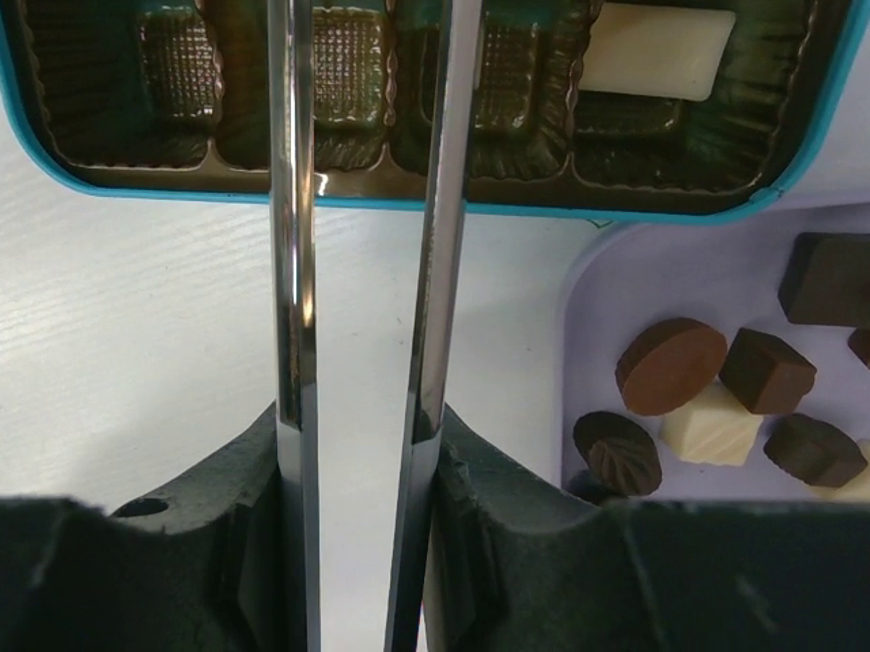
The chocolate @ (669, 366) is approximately 1.4 inches in width.
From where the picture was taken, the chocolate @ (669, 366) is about 7.4 inches away.
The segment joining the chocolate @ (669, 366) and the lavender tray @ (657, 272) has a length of 1.2 inches.
